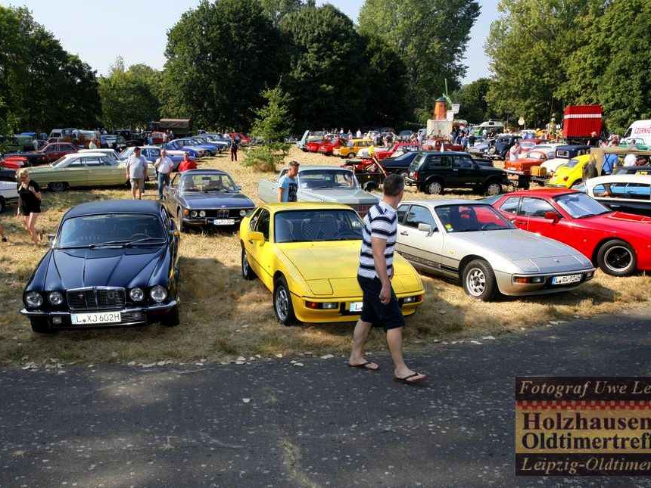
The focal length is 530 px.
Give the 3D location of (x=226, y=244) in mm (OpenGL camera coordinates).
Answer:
(-2162, -17, -11692)

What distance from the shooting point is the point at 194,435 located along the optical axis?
4.20 meters

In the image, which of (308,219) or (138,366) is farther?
(308,219)

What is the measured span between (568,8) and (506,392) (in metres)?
68.7

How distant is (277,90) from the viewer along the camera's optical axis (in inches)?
1072

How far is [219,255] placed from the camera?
1075 cm

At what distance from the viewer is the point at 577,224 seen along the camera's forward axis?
9545 mm

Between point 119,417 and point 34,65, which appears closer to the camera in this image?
point 119,417

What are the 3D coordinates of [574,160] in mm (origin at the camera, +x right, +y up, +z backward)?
(9361, 3163, -20041)

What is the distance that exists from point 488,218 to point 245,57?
173ft

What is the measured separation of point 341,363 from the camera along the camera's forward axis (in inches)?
226

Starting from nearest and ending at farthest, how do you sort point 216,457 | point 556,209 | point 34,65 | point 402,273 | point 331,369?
point 216,457 → point 331,369 → point 402,273 → point 556,209 → point 34,65

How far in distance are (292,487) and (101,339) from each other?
3.90m

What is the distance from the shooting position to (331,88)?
183 ft

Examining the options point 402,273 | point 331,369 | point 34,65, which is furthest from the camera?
point 34,65

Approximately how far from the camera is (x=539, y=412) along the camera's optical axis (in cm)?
454

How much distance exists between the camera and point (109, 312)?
19.8ft

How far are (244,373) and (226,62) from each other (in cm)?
5545

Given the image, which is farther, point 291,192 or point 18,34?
point 18,34

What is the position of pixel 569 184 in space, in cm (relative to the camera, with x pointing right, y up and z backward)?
(863, 211, -1883)

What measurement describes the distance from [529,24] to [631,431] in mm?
67823

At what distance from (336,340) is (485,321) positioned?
2.14 meters

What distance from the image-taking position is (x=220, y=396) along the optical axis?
4.93 meters
